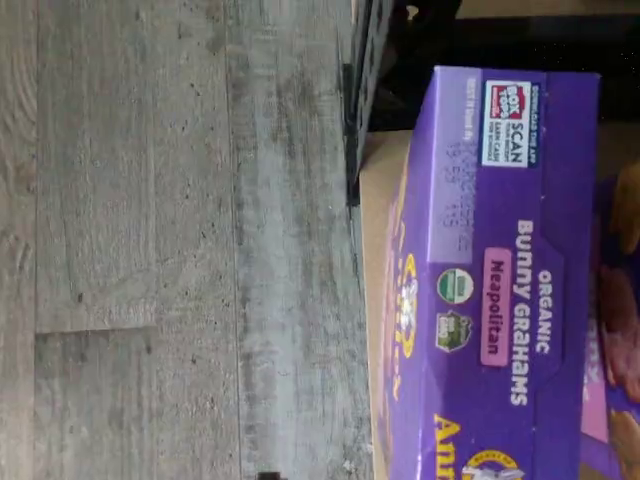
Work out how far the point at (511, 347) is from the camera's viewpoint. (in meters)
0.163
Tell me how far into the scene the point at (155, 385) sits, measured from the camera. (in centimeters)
42.5
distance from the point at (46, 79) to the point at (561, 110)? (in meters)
0.407
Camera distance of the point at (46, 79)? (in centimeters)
45.5
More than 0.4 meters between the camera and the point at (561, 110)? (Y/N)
N
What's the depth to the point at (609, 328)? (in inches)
10.6
